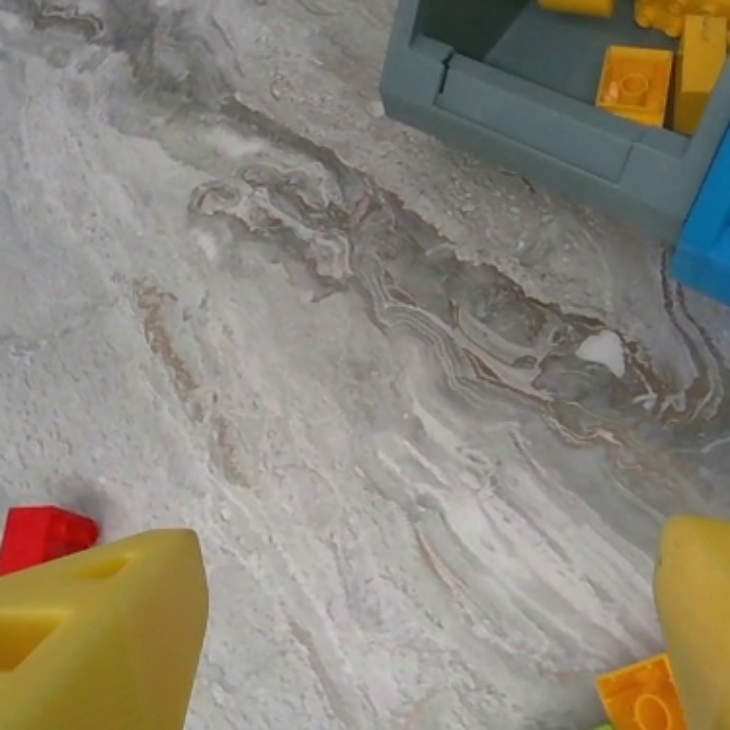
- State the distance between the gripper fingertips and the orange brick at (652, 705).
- 0.198 m
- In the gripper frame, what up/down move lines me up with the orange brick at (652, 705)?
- down: 0.159 m
